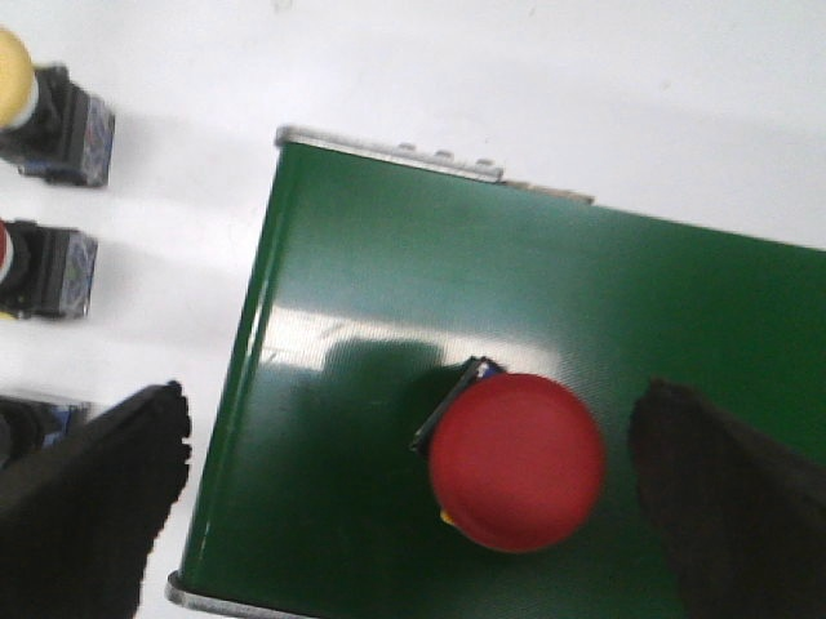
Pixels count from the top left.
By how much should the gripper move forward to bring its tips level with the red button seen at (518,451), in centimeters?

~2.4 centimeters.

